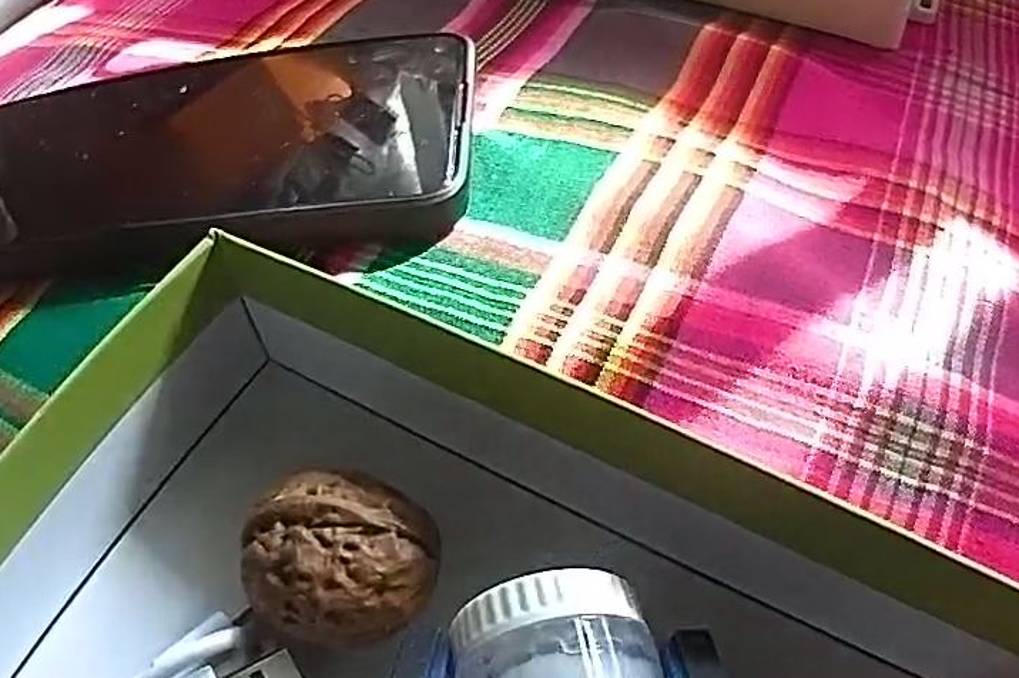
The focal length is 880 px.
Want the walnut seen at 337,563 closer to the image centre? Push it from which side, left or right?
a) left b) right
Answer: a
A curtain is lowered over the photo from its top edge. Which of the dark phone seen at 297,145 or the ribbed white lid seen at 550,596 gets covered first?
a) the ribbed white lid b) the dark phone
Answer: b
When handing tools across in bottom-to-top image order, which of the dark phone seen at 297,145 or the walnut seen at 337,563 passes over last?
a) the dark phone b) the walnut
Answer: a
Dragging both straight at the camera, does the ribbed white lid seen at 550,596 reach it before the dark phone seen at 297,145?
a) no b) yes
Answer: b
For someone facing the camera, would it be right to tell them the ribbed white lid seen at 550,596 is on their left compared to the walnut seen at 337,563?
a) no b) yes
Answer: b
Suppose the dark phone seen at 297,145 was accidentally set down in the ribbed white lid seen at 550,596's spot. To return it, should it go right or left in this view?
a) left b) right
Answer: a
